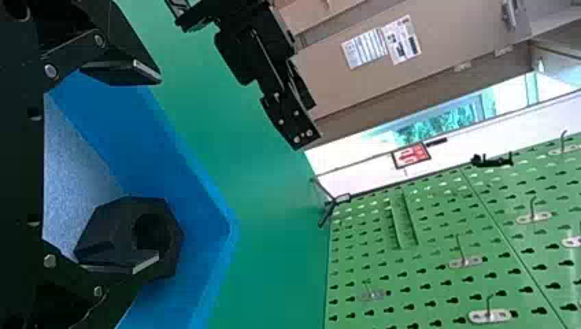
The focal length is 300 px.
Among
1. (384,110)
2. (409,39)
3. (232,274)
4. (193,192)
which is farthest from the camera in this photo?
(384,110)

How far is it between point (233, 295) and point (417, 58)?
2.380 meters

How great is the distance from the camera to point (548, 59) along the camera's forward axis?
2.011 metres

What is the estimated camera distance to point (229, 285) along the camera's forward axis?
49.5 cm

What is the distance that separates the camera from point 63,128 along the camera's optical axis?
0.314m

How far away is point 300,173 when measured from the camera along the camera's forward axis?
1.142m

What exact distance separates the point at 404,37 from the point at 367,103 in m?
0.572

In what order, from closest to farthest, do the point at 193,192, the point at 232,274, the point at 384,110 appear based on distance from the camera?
1. the point at 193,192
2. the point at 232,274
3. the point at 384,110

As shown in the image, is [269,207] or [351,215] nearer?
[269,207]

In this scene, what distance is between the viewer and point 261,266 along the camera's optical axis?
611mm

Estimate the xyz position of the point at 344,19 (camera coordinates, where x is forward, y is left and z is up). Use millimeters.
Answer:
(2353, -421, 1177)

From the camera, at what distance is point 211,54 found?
2.579ft

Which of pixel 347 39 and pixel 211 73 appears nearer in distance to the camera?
pixel 211 73

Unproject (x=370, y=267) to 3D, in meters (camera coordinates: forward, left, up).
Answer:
(0.869, -0.232, -0.297)

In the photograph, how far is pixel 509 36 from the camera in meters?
2.154

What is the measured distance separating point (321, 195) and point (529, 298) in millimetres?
785

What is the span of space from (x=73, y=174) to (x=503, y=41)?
2760mm

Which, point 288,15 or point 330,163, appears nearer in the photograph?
point 288,15

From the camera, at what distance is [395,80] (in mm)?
2417

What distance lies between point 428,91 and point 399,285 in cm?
207.0

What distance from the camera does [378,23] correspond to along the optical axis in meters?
2.264

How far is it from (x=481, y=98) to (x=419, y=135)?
804 mm

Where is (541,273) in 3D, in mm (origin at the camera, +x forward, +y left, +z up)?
(650, -555, -237)
